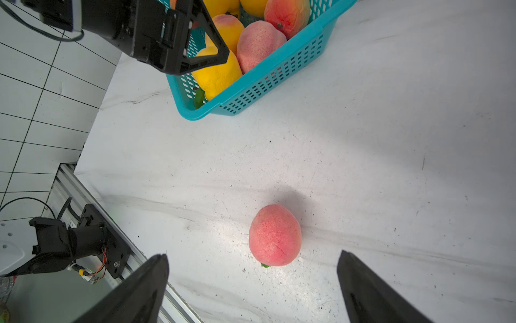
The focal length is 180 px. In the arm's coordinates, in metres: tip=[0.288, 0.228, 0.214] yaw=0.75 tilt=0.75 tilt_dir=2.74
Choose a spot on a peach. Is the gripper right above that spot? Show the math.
Peach: pixel (275, 232)
Going straight down, the gripper lands at: (293, 228)
Error right in the image: about -0.020 m
Error up in the image: about -0.004 m
Image right, in the arm's axes = (cos(yaw), sin(yaw)) = (cos(0.75), sin(0.75)) = (0.732, 0.682)
Image up, in the arm's axes = (-sin(yaw), cos(yaw)) = (-0.682, 0.732)
Move = error right * image right + error up * image up = -0.020 * (0.732, 0.682) + (-0.004) * (-0.682, 0.732) = (-0.012, -0.017) m
Target = tip + move = (0.288, 0.228) + (-0.012, -0.017) = (0.276, 0.211) m
Length of the move = sqrt((-0.012)^2 + (-0.017)^2) = 0.021 m
Lined up (within 0.02 m)? 0.021 >= 0.02, so no
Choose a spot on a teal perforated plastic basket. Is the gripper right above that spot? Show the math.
Teal perforated plastic basket: pixel (312, 36)
Going straight down, the gripper lands at: (293, 228)
Error right in the image: about 0.040 m
Error up in the image: about 0.197 m
Image right, in the arm's axes = (cos(yaw), sin(yaw)) = (cos(0.75), sin(0.75)) = (0.732, 0.682)
Image up, in the arm's axes = (-sin(yaw), cos(yaw)) = (-0.682, 0.732)
Move = error right * image right + error up * image up = 0.040 * (0.732, 0.682) + 0.197 * (-0.682, 0.732) = (-0.105, 0.171) m
Target = tip + move = (0.288, 0.228) + (-0.105, 0.171) = (0.183, 0.399) m
Length of the move = sqrt((-0.105)^2 + 0.171^2) = 0.201 m
Lined up (within 0.02 m)? 0.201 >= 0.02, so no
